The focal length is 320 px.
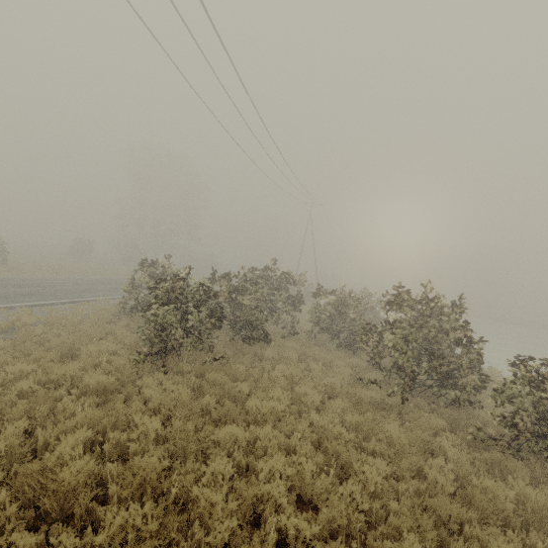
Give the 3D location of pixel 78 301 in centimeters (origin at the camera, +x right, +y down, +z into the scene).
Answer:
(-1014, 143, 1587)

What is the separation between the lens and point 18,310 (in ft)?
41.2

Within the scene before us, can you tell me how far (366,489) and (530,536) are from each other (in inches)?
97.1

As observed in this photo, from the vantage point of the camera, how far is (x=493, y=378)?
46.9 ft

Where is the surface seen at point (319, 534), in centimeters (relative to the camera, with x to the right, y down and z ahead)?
(63, 371, 438)

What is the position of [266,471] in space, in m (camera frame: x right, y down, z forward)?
(-0.13, 3.17, 4.94)

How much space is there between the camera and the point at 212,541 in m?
3.78

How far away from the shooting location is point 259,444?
6077 mm

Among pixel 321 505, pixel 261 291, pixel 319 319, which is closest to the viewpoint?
pixel 321 505

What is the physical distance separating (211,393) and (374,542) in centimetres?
451

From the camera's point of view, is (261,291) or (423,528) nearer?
(423,528)

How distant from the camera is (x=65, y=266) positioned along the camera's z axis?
1061 inches

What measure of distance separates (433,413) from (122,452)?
827 centimetres

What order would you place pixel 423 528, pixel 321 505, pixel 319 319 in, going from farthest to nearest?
pixel 319 319, pixel 321 505, pixel 423 528

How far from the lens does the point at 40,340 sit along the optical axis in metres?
9.15

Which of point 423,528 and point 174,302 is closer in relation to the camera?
point 423,528

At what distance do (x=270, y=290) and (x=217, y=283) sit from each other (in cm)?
284

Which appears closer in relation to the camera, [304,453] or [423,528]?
[423,528]

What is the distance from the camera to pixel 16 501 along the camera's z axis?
12.9 ft
